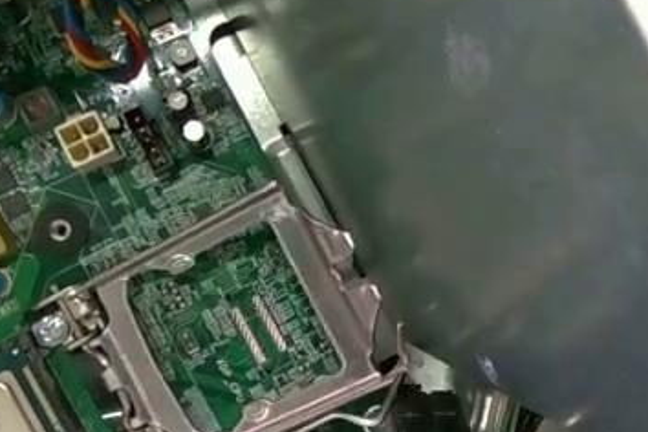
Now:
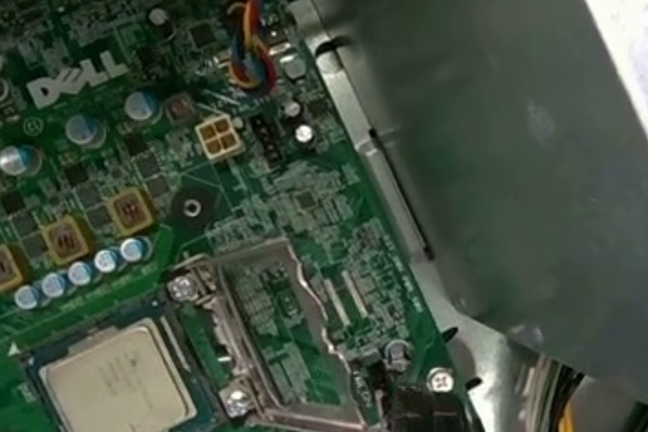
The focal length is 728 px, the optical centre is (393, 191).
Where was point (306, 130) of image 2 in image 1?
[196, 126]
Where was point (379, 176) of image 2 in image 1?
[295, 180]
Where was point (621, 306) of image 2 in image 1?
[603, 334]
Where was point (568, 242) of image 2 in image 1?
[520, 243]
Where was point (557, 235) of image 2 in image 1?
[504, 234]
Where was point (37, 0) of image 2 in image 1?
out of view
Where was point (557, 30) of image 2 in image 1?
out of view
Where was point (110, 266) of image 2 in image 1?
out of view
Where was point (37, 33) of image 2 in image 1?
out of view
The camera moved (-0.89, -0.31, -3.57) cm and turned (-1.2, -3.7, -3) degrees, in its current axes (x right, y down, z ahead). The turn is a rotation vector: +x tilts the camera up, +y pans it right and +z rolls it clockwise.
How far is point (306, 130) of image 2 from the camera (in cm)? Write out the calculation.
Match in image 1: (196, 126)
Lens distortion: small
Corrected for the turn = (196, 126) rotated by (1.2, 3.7, 3) degrees = (249, 103)
Disparity in x = 249 - 306 = -57 px
Pixels from centre = 249 - 393 = -144 px
Depth = (focal length * move right - pixels from centre * move ahead) / disparity = (728 * (-0.89) - (-144) * (-3.57)) / (-57) = (-647.92 - 514.08) / (-57) = -1162 / (-57) = 20.4 cm
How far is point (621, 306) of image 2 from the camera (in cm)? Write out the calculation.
Match in image 1: (603, 334)
Lens distortion: small
Corrected for the turn = (603, 334) rotated by (1.2, 3.7, 3) degrees = (646, 333)
Disparity in y = 333 - 306 = 27 px
Pixels from centre = 333 - 191 = 142 px
Depth = (focal length * move down - pixels from centre * move ahead) / disparity = (728 * (-0.31) - 142 * (-3.57)) / 27 = (-225.68 - (-506.94)) / 27 = 281.26 / 27 = 10.4 cm
